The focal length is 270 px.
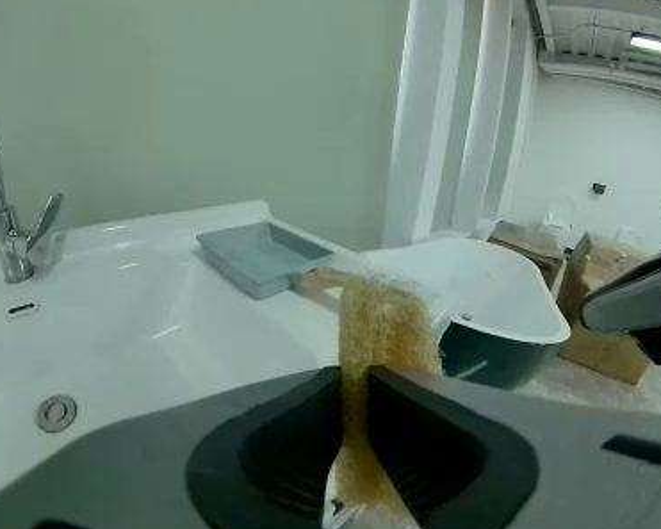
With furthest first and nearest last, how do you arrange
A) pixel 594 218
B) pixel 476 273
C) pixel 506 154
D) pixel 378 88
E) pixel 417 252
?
1. pixel 594 218
2. pixel 506 154
3. pixel 476 273
4. pixel 417 252
5. pixel 378 88

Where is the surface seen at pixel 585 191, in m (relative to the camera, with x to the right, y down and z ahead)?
(3.543, -0.942, 2.759)

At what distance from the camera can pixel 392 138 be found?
1.23 meters

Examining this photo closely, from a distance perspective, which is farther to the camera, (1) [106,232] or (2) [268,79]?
(2) [268,79]

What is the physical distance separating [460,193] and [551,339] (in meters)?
1.79

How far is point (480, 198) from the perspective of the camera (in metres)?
1.97

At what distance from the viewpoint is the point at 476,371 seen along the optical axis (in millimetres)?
551

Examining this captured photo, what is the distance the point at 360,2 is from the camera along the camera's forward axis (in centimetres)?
76.9

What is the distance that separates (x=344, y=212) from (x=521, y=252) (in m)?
1.19

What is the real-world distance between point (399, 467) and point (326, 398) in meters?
0.04

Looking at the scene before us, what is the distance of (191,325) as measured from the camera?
433 mm

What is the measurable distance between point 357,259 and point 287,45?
0.71 metres

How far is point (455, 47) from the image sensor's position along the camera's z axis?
1.01m

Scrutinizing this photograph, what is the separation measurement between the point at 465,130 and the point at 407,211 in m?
1.13

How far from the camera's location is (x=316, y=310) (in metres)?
0.38

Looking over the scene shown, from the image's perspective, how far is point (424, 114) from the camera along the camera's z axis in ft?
3.67

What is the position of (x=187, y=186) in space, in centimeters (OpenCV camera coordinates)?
(-37.4, -19.8, 64.2)

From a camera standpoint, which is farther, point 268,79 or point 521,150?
point 521,150

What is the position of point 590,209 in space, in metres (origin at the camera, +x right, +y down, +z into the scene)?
(3.614, -0.688, 2.760)

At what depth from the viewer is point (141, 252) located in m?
0.45

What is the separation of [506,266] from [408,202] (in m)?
0.73

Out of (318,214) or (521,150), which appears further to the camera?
(521,150)

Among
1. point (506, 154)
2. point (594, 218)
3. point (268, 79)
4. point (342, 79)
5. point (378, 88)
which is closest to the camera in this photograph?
point (268, 79)
